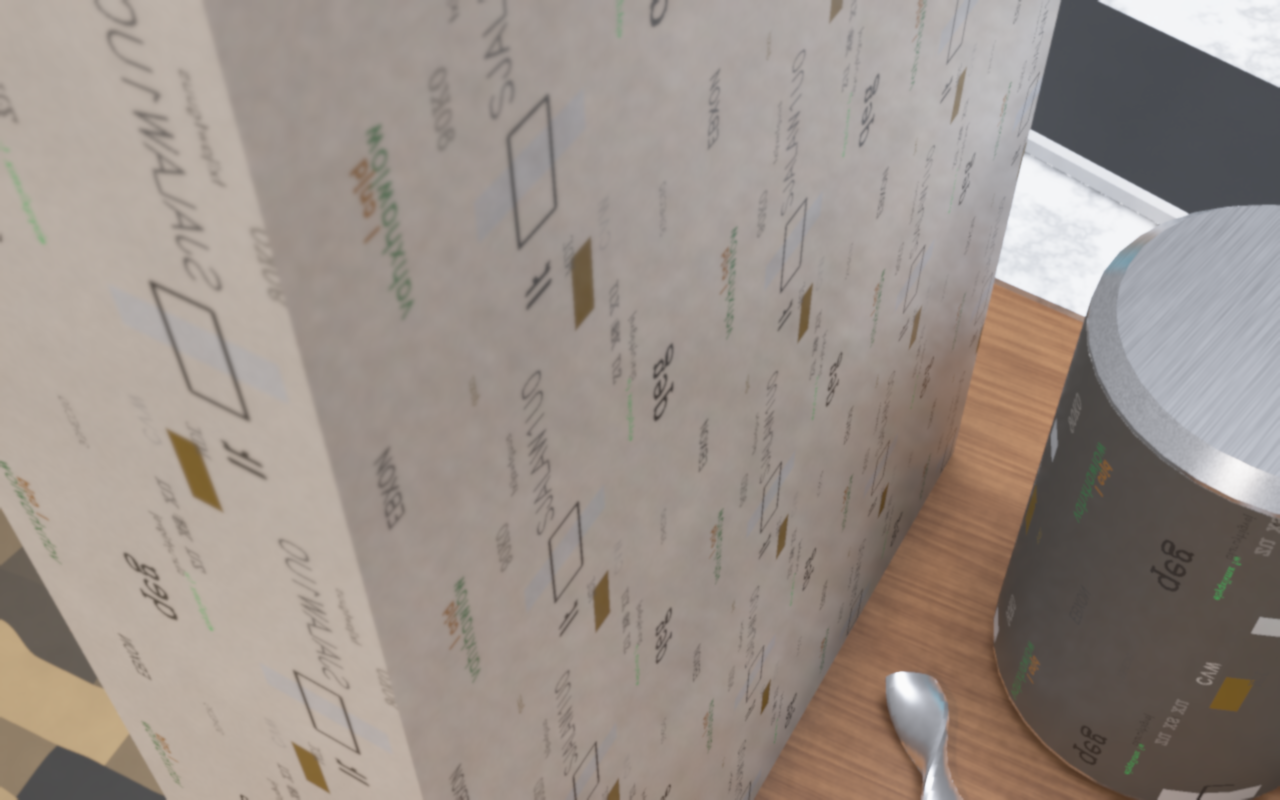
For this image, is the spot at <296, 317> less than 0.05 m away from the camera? No
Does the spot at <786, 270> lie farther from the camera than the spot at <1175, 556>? No
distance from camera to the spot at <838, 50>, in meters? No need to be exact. It's 0.18 m away.
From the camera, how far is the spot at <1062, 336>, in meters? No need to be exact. Roughly 0.41 m.
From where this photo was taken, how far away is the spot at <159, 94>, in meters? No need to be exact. It's about 0.09 m away.
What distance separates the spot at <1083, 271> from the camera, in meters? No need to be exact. Approximately 0.42 m.
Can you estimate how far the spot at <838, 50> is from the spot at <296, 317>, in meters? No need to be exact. Somewhere around 0.10 m.
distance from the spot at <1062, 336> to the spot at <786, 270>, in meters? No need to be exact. About 0.24 m apart.
